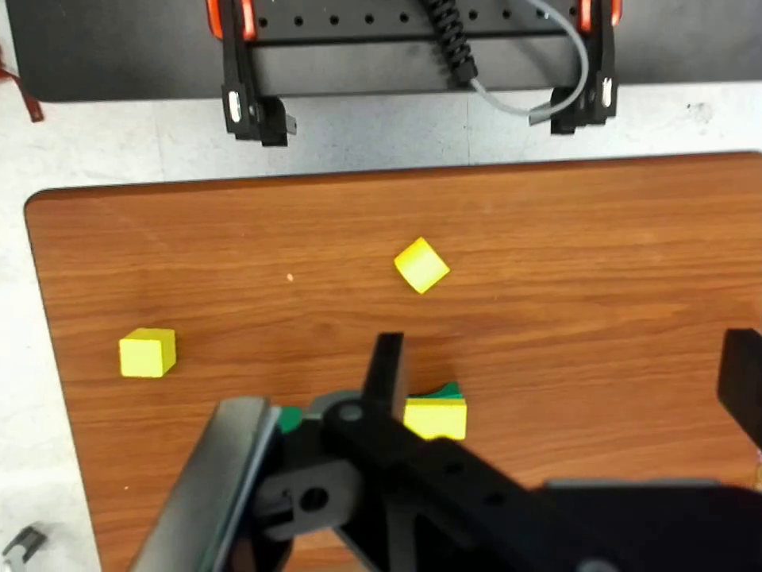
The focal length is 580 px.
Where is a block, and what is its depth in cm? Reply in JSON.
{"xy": [436, 419], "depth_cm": 46.2}
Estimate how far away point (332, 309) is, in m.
0.473
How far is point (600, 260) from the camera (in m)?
0.487
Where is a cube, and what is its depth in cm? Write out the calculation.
Position in the image: (145, 355)
Endpoints: (147, 328), (147, 377)
Apparent span = 377 − 328 = 49 px
Real span ≈ 3.6 cm
Distance = focal length × real span ÷ apparent span = 580 × 3.6 ÷ 49 = 42.6 cm
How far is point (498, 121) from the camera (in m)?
1.165
